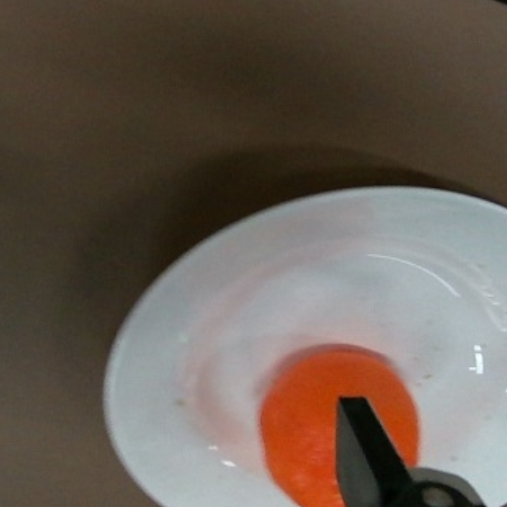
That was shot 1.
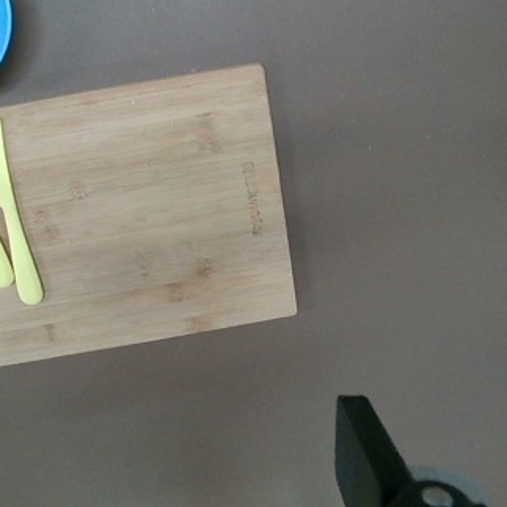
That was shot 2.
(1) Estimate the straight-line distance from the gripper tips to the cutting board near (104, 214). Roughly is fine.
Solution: 39 cm in a straight line.
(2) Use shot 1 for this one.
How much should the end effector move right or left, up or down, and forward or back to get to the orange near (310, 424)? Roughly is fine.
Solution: Roughly 6 cm right, 6 cm down and 10 cm forward.
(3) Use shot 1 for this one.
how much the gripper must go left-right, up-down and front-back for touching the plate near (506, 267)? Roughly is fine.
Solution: Move 14 cm right, 2 cm up and 10 cm forward.
